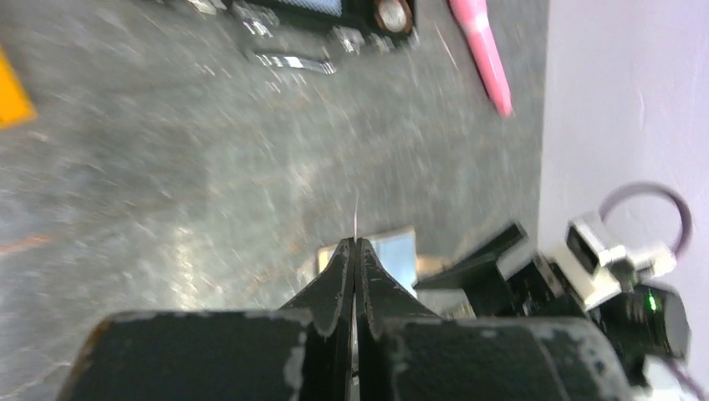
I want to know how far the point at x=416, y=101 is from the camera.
47.1cm
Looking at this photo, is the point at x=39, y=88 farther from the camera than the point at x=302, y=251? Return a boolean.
False
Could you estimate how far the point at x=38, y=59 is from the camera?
22.0cm
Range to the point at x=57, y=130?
22.8cm
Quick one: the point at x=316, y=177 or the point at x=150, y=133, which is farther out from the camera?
The point at x=316, y=177
